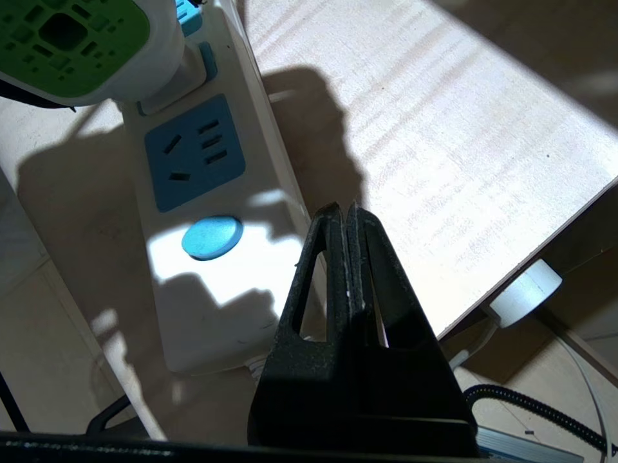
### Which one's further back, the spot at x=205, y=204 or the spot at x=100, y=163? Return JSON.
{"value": "spot at x=100, y=163"}

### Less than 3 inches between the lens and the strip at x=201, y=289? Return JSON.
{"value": false}

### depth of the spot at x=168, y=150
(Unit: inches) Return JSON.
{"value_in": 5.9}

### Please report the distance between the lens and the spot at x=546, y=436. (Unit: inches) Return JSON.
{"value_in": 27.2}

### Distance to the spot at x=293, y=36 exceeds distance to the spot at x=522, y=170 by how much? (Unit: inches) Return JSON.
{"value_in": 1.5}

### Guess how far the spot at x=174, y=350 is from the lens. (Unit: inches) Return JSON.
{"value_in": 5.1}

